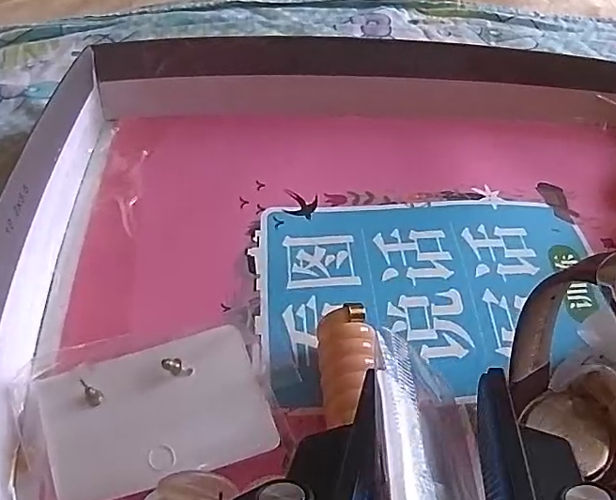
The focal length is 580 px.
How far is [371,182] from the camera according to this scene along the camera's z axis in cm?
22.6

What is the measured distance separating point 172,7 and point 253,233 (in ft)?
0.641

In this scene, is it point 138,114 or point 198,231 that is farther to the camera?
point 138,114

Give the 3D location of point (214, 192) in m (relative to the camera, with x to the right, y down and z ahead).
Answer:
(-0.036, -0.022, 0.220)

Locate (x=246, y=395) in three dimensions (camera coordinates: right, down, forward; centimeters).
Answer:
(-1.7, 3.8, 15.0)

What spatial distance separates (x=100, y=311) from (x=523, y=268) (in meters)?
0.146

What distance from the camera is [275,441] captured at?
14.2 cm

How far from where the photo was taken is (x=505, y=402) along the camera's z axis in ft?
0.326

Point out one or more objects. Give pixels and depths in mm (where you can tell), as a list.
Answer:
- orange spiral band (344, 367)
- shallow cardboard box (1, 254): 160 mm
- earring card (151, 404): 148 mm

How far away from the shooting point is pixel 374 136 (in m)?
0.246

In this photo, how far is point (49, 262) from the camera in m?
0.188

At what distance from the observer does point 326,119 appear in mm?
253

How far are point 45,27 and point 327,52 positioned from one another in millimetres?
194

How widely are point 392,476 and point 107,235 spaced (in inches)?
5.85

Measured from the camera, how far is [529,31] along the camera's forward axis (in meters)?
0.328

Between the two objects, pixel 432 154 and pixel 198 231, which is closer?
pixel 198 231

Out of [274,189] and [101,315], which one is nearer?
[101,315]

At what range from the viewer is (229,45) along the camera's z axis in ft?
0.777
